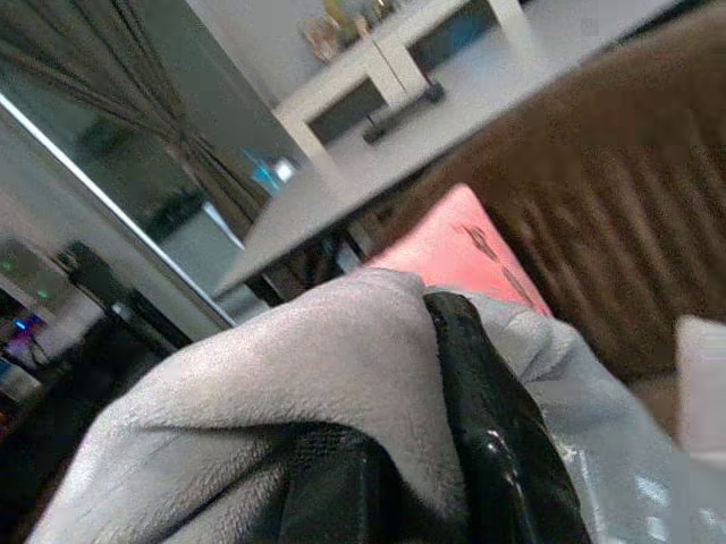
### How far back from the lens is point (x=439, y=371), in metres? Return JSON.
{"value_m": 0.07}

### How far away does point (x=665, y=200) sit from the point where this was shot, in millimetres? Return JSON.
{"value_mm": 512}

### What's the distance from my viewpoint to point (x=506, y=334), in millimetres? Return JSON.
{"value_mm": 107}

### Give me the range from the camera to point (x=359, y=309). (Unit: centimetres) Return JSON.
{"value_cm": 7}

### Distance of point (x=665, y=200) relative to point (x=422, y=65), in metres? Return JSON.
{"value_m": 0.91}

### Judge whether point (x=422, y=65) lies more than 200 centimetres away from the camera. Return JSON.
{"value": false}

